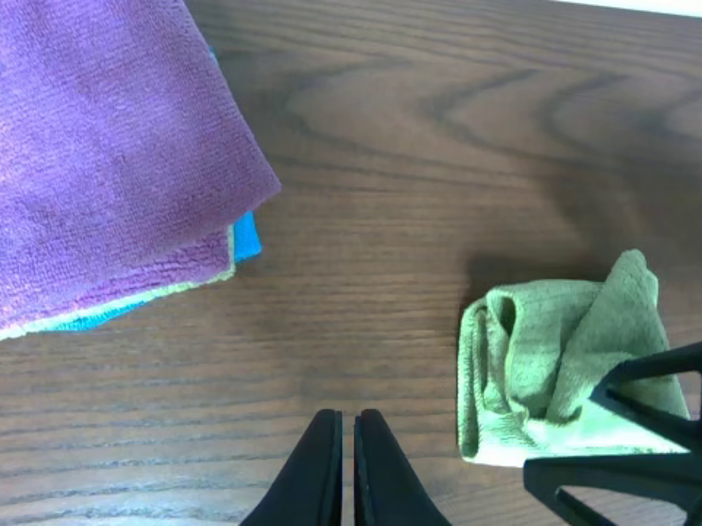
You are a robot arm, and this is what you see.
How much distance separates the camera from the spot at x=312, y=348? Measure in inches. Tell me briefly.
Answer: Approximately 11.1 inches.
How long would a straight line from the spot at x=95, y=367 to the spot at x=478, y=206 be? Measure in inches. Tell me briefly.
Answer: About 10.1 inches.
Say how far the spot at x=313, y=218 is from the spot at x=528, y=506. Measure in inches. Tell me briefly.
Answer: 8.9 inches
